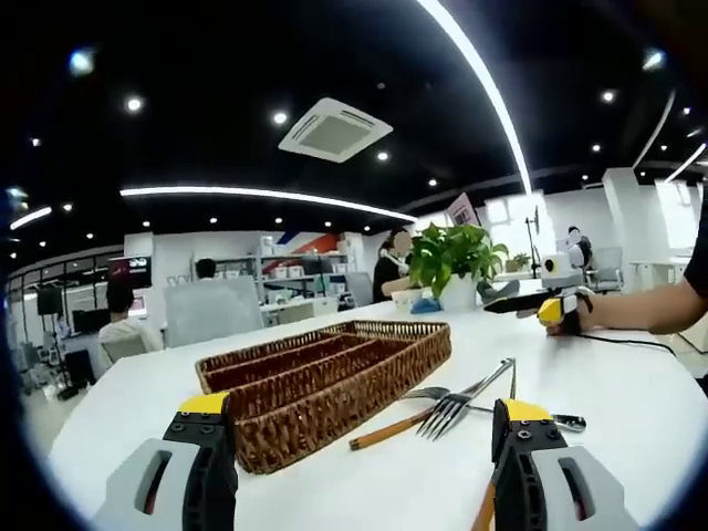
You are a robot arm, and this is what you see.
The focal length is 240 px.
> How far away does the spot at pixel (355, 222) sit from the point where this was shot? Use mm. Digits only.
5657
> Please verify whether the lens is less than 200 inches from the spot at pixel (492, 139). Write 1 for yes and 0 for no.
1
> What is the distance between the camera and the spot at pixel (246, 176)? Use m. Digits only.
2.706
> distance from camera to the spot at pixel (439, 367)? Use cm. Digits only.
31.7
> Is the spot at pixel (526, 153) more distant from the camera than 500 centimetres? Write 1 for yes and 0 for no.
0
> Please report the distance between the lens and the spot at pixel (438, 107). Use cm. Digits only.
191.3
